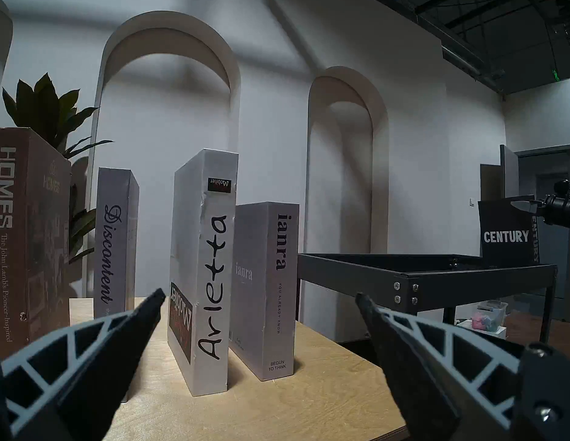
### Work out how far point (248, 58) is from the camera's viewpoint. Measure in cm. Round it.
~180 centimetres

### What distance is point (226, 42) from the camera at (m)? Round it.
~1.73 metres

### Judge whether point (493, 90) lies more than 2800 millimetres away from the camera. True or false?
true

